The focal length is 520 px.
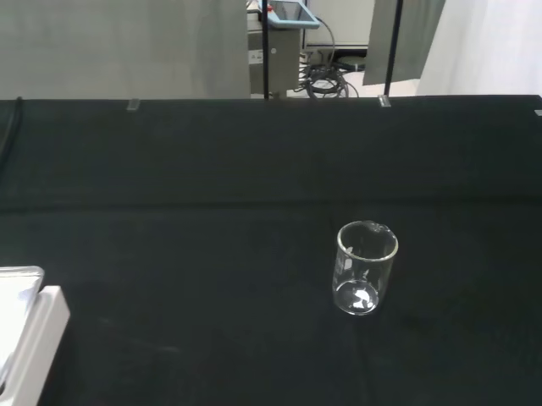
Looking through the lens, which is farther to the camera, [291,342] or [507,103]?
[507,103]

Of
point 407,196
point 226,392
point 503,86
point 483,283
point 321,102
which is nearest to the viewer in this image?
point 226,392

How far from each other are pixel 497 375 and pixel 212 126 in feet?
2.086

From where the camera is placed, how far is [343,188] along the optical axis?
2.744ft

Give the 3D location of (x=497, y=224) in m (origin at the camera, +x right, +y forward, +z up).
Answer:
(0.333, 0.774, -0.031)

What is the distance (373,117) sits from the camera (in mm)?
1014

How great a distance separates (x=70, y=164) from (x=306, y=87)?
195.3 cm

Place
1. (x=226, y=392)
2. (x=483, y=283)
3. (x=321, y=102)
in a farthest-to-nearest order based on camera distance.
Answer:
(x=321, y=102)
(x=483, y=283)
(x=226, y=392)

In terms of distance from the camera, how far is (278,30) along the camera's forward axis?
2219 mm

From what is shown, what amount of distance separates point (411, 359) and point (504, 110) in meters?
0.655

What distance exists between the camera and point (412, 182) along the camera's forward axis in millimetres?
852

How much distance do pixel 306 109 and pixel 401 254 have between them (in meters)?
0.420

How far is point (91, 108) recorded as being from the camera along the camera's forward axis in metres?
1.016

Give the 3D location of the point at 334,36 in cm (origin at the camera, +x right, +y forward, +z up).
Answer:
(33.4, 285.8, 92.2)

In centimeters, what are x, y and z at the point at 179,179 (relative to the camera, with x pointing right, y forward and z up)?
(-15.4, 84.6, 4.0)

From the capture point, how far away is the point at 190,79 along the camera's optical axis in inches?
69.78

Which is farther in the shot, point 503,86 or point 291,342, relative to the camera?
point 503,86

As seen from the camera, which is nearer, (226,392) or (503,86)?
(226,392)

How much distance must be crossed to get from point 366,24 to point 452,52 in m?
1.091

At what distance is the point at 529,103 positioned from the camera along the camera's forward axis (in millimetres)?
1065

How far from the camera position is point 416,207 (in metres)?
0.802

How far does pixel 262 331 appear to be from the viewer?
0.616 m

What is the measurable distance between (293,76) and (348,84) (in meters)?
0.432
